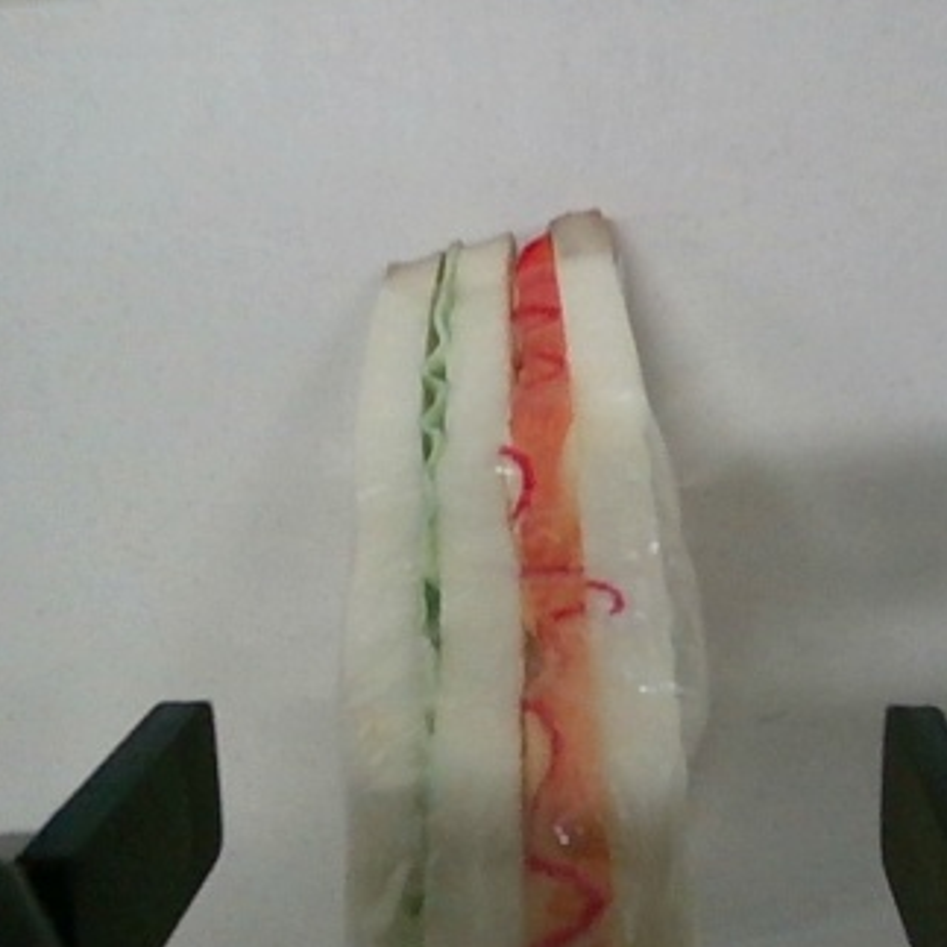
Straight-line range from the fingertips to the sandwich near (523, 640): 1.4 centimetres.
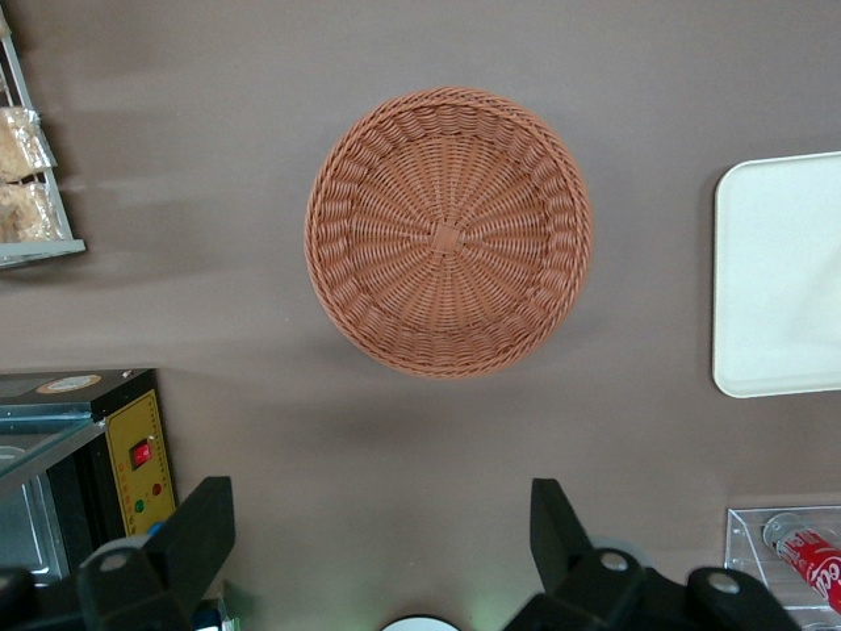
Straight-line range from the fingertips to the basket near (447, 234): 42.3 centimetres.
